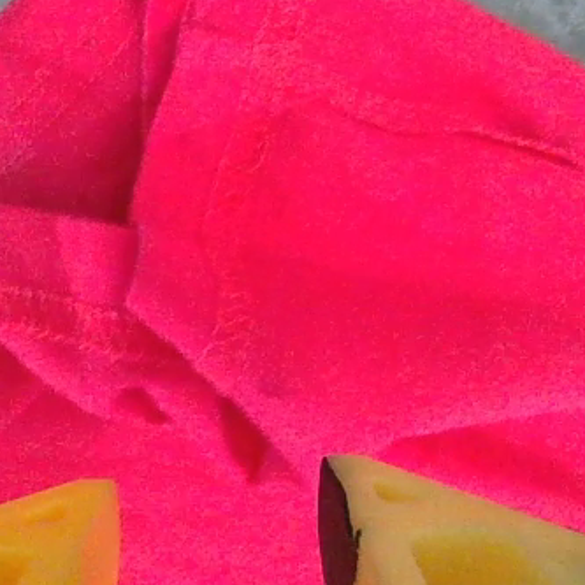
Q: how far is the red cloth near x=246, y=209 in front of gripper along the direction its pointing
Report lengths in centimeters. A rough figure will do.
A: 5 centimeters
